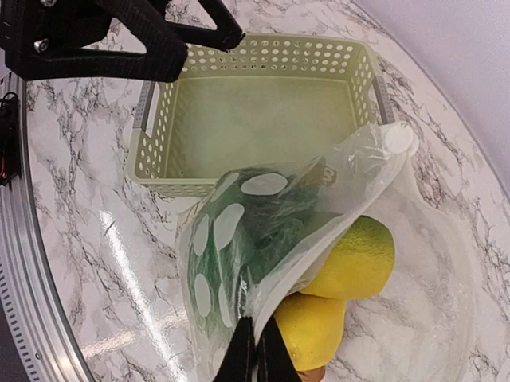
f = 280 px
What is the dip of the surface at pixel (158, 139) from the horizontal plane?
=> 83°
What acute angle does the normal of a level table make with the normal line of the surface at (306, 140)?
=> 0°
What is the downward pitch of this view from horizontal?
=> 73°
